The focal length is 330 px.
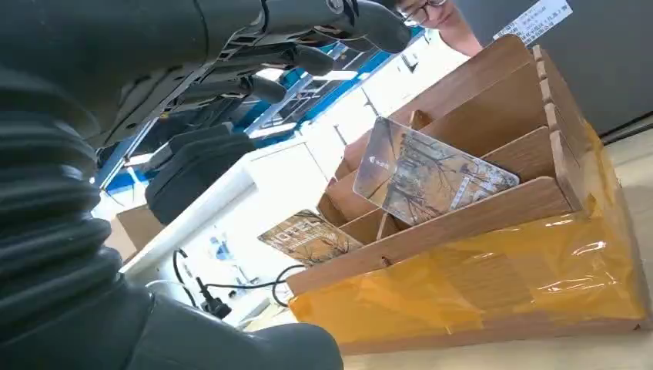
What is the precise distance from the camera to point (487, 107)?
0.22 meters

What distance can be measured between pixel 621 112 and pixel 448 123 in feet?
0.72

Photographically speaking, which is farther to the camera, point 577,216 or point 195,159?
point 195,159

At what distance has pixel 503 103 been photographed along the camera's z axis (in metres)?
0.22

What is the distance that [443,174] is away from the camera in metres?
0.18

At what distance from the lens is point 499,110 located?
221 millimetres

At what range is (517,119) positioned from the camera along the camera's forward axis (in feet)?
0.71

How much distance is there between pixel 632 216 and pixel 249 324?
0.43m

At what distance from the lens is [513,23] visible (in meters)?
0.33

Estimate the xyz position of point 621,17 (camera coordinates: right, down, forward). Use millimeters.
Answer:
(260, -157, 298)

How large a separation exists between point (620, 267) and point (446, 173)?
0.274 ft

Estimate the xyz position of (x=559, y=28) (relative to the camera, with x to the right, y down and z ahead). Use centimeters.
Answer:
(21.6, -15.6, 31.5)

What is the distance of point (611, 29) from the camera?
303 mm

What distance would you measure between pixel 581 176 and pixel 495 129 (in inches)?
3.63

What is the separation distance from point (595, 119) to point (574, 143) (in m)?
0.24

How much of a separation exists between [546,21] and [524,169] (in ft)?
0.80

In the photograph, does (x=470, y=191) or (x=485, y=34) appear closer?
(x=470, y=191)

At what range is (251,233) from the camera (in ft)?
2.97

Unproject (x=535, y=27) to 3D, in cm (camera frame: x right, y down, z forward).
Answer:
(19.7, -16.0, 32.1)

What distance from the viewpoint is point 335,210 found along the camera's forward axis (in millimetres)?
326

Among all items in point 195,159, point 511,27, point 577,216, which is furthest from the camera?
point 195,159

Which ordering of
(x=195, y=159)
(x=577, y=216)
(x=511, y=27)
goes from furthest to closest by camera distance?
1. (x=195, y=159)
2. (x=511, y=27)
3. (x=577, y=216)
